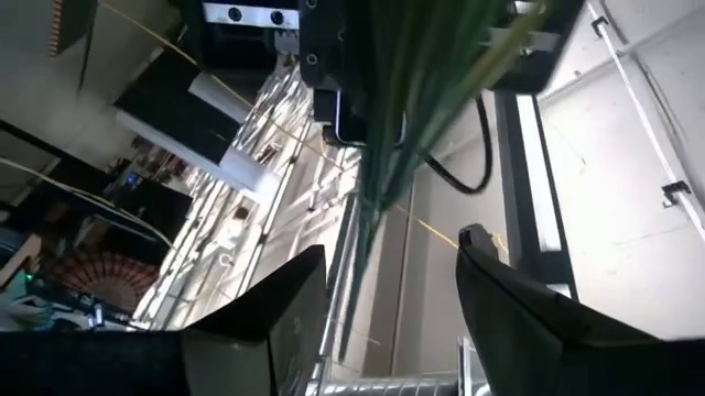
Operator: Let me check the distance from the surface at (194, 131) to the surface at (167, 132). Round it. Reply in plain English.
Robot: A string stretched from the surface at (194, 131) to the surface at (167, 132) would measure 0.2 m.
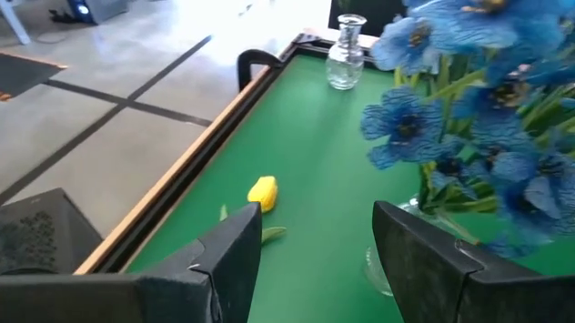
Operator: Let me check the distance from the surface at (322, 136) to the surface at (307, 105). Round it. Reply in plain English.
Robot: A string stretched from the surface at (322, 136) to the surface at (307, 105) would measure 0.1 m.
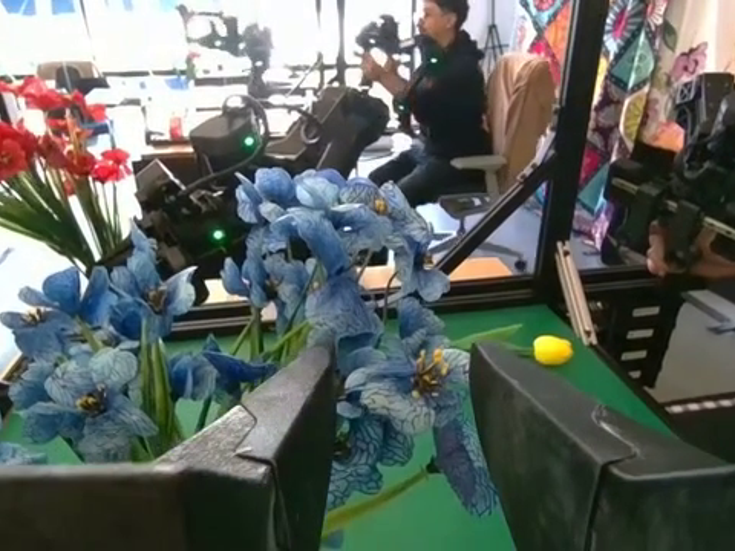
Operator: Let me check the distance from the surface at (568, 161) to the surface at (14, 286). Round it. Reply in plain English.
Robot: A string stretched from the surface at (568, 161) to the surface at (14, 286) would measure 2.9 m.
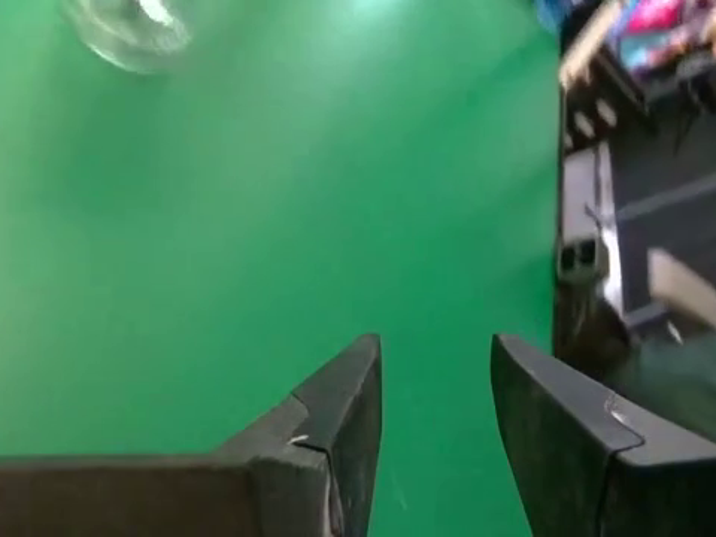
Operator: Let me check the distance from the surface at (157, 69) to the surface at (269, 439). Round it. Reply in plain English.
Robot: A string stretched from the surface at (157, 69) to the surface at (269, 439) would measure 0.3 m.
